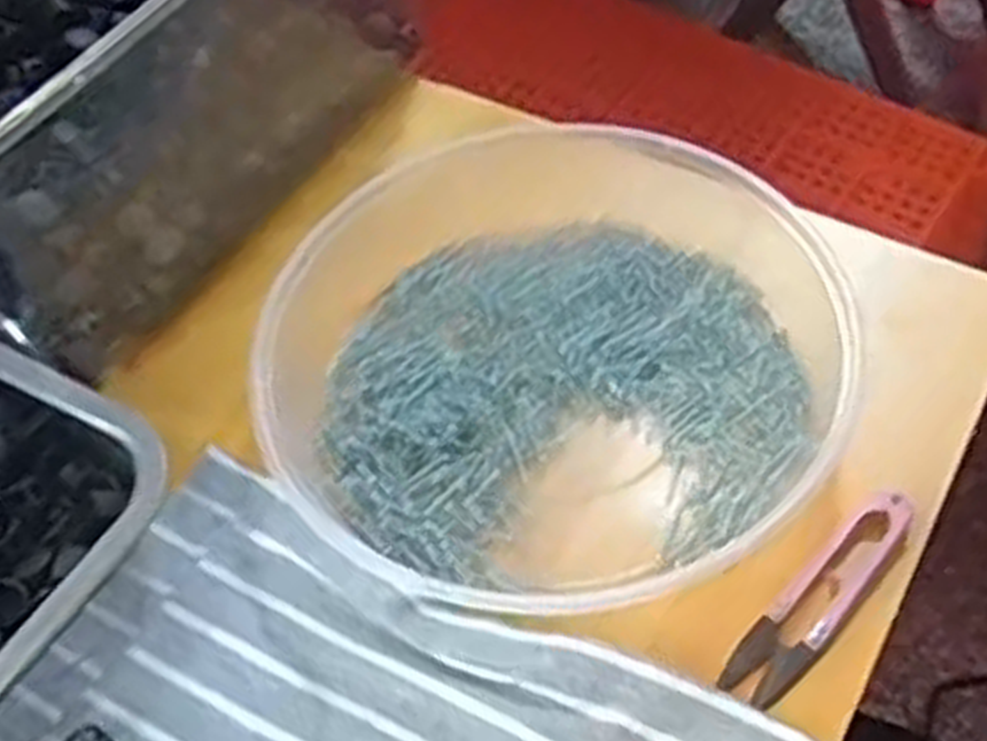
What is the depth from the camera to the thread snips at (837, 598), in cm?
43.7
